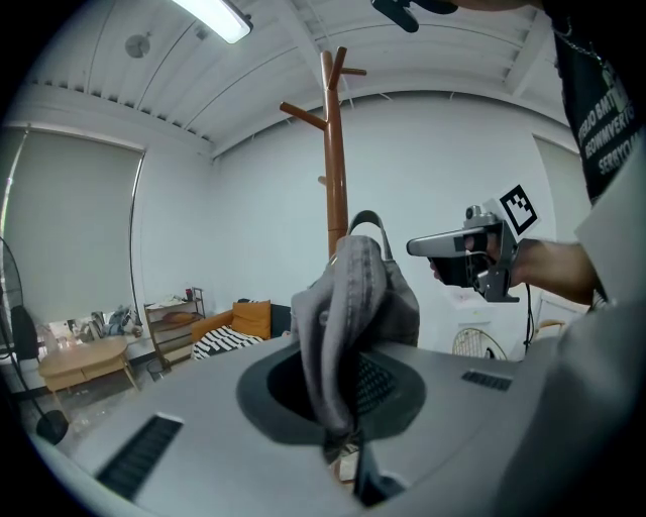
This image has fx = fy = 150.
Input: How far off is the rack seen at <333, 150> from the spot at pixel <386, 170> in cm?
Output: Straight line: 117.2 cm.
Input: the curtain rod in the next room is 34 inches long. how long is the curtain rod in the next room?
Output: it's 34 inches long.
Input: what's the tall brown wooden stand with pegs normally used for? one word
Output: hanging
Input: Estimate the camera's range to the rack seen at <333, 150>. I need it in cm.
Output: Roughly 22.3 cm.
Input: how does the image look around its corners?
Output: the corners are dark and blacked out, like a fisheye lens view.
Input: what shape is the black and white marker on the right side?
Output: square, tilted at an angle
